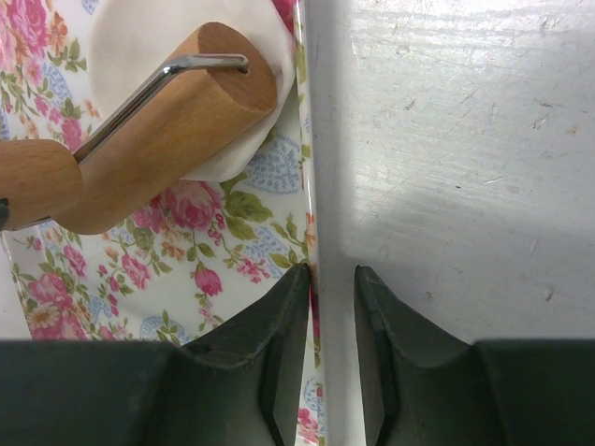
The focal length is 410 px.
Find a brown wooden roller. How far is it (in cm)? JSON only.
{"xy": [20, 170], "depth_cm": 10.6}
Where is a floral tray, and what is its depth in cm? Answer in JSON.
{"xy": [152, 280], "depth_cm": 20.6}
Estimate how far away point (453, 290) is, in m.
0.137
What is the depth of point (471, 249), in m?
0.130
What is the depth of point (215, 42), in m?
0.121
